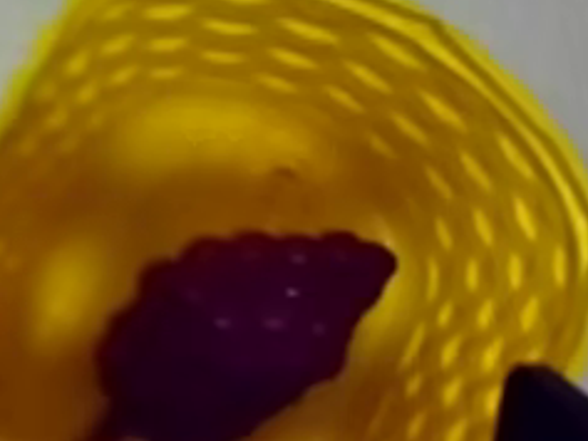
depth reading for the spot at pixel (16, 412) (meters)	0.310
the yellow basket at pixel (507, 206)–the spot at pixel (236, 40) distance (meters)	0.098
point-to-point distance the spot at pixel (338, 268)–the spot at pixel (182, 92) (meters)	0.083
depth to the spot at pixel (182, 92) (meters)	0.332
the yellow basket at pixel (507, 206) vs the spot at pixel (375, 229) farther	spot at pixel (375, 229)
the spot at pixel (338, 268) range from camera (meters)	0.308
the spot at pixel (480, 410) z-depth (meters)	0.292
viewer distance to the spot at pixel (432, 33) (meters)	0.256
